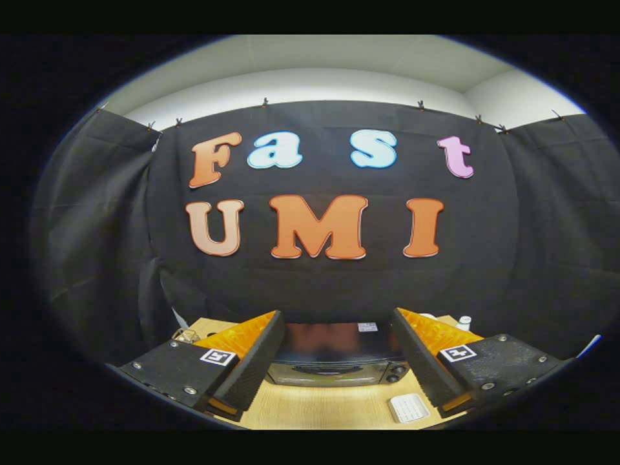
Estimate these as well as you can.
Operator: Looking at this photo, what's the depth of the toaster oven @ x=336, y=358 in cm? Answer in JSON.
Robot: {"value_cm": 39.5}
Operator: What's the depth to the spot at x=187, y=256 in cm? Answer in JSON.
Robot: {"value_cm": 94.5}
Operator: How far does the spot at x=398, y=143 sit from the toaster oven @ x=336, y=358 in cm? Answer in JSON.
Robot: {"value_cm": 92.2}
